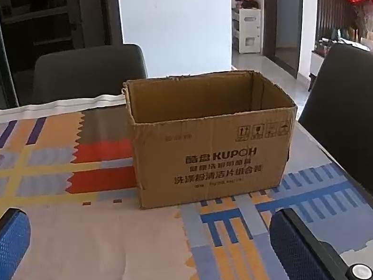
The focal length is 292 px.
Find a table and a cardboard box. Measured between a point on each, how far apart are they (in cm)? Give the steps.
Table: at (105, 251), depth ~ 36.6 cm
Cardboard box: at (208, 147), depth ~ 37.9 cm
Difference across the image ~ 19.7 cm
Depth difference = 37.9 - 36.6 = 1.3 cm
Straight-line distance = sqrt(difference across the image**2 + depth difference**2) = sqrt(19.7**2 + 1.3**2) = 19.7 cm
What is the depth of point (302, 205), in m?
0.399
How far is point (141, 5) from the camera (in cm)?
141.7
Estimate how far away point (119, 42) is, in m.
1.501
